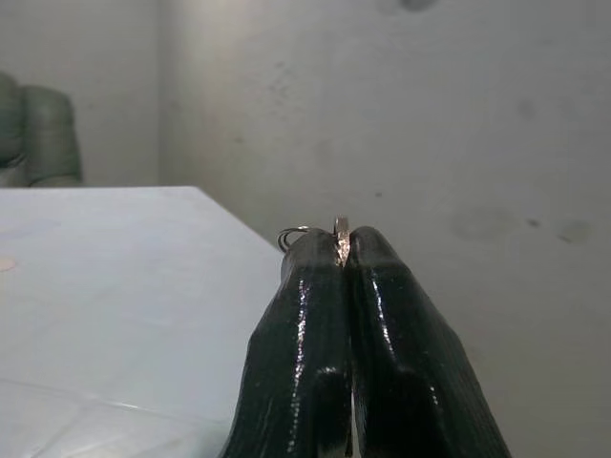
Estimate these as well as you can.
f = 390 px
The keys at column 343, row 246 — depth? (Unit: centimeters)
The z-distance from the camera to the keys at column 343, row 246 is 9.4 cm.
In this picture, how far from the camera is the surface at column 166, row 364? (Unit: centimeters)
From where the picture was taken, the surface at column 166, row 364 is about 35.4 cm away.
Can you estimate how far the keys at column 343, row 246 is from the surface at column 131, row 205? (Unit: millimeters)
A straight line from the surface at column 131, row 205 to the keys at column 343, row 246 would be 836 mm long.
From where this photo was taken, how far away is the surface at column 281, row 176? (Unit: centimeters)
The estimated depth of the surface at column 281, row 176 from the camera is 90.9 cm.
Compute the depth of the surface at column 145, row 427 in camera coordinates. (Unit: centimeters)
The z-distance from the camera to the surface at column 145, row 427 is 28.5 cm.
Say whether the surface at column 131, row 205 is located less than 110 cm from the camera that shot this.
Yes
